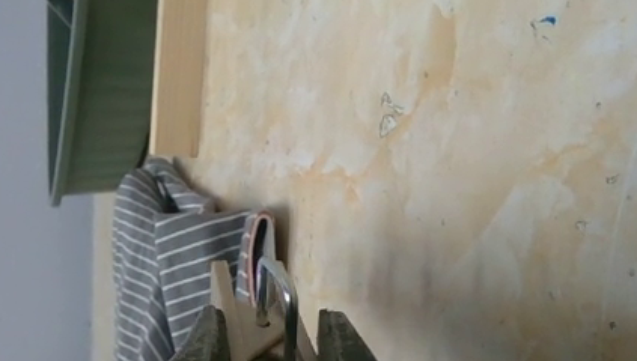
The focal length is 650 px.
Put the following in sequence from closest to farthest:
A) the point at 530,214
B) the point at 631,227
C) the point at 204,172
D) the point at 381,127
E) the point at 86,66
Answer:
the point at 631,227 → the point at 530,214 → the point at 381,127 → the point at 204,172 → the point at 86,66

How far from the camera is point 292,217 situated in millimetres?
233

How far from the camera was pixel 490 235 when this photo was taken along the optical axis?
0.455ft

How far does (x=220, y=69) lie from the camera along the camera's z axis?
1.065 ft

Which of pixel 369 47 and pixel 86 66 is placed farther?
pixel 86 66

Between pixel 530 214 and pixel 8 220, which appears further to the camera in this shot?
pixel 8 220

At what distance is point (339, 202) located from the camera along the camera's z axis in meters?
0.201

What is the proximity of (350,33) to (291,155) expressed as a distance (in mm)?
54

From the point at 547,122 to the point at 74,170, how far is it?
0.391 meters

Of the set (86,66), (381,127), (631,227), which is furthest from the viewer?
(86,66)

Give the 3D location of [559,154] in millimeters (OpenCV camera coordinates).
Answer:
(45, -5, 123)

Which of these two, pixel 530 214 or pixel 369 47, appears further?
pixel 369 47

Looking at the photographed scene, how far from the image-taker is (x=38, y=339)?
758 mm

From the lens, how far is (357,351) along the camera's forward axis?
0.111 m

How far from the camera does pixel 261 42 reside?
10.76 inches

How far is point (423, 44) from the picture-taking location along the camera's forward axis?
0.166m

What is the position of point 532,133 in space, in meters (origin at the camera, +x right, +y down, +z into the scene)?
(0.042, -0.009, 0.130)

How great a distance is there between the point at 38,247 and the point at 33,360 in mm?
135

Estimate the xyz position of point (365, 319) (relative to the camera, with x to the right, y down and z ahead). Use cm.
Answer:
(1.3, 4.0, 18.3)

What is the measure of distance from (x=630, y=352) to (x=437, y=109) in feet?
0.243

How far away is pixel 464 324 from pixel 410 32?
76 millimetres

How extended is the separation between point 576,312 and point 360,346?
0.039 m

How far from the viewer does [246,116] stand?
284 millimetres
